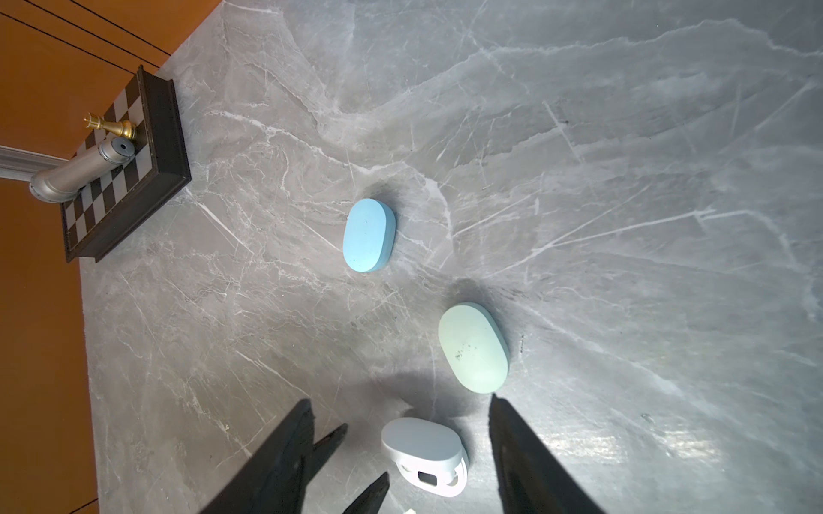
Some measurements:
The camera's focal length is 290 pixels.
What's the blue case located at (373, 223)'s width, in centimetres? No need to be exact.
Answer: 4
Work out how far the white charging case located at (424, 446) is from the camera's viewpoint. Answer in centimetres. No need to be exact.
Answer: 20
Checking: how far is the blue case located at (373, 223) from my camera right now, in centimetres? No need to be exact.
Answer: 24
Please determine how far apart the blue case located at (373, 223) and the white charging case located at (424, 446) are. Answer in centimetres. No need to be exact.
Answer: 16
